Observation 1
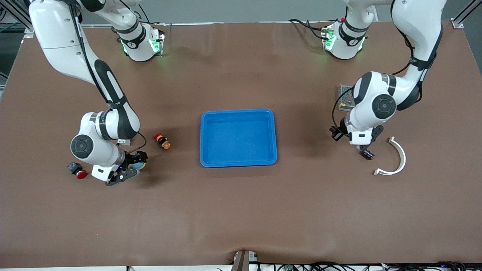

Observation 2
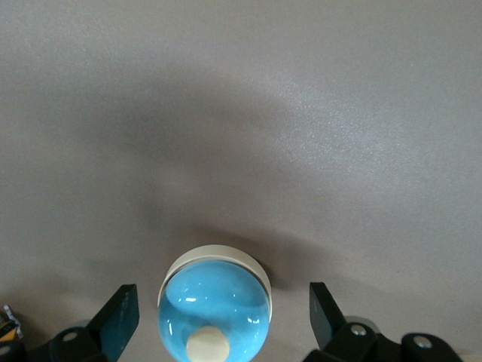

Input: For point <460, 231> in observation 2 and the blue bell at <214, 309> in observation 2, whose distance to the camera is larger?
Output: point <460, 231> in observation 2
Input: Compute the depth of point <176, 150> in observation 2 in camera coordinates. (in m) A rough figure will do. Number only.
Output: 0.16
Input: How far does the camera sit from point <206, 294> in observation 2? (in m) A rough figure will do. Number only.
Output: 0.14
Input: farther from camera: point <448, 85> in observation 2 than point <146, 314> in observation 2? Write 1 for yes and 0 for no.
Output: 0
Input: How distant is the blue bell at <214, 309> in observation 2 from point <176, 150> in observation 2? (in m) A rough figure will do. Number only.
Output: 0.08
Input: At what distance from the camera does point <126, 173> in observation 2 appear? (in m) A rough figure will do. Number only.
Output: 0.16
